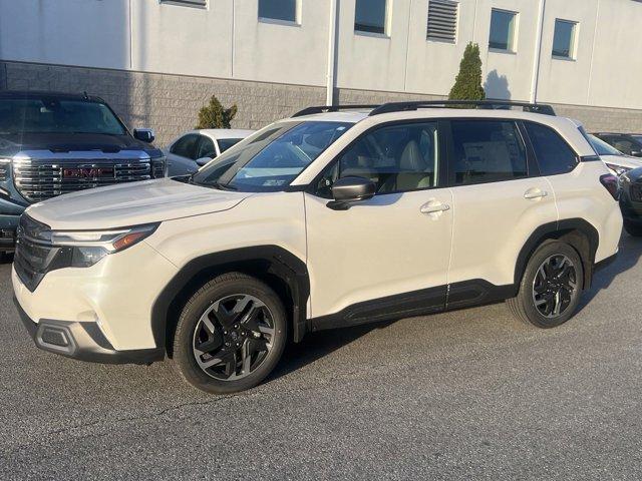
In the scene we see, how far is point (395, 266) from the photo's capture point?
4484 mm

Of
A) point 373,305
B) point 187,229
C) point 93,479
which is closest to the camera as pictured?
point 93,479

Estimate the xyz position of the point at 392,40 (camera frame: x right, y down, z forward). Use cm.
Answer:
(218, -607, 1931)

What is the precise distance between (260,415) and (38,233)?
1751 mm

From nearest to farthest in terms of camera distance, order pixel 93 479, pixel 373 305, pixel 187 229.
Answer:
pixel 93 479, pixel 187 229, pixel 373 305

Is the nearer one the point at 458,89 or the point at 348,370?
the point at 348,370

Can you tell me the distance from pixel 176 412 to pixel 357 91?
1645cm

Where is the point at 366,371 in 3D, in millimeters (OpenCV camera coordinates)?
(320, 917, 4457)

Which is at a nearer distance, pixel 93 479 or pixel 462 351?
pixel 93 479

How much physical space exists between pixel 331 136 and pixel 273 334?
4.82ft

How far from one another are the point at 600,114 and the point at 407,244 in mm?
22757

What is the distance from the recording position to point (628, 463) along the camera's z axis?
10.9ft

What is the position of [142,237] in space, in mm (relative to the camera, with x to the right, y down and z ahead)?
(-1018, -14, 3639)

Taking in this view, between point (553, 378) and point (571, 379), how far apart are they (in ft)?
0.40

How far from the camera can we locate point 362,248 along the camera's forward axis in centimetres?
430

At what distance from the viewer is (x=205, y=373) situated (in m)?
3.93

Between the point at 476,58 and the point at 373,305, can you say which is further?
the point at 476,58

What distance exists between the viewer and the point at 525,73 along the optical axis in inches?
876

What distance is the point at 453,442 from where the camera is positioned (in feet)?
11.5

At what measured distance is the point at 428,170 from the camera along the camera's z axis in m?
4.73

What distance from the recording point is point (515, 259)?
5.08 metres

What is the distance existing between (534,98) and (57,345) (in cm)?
2136

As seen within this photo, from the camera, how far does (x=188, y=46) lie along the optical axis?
53.7 feet
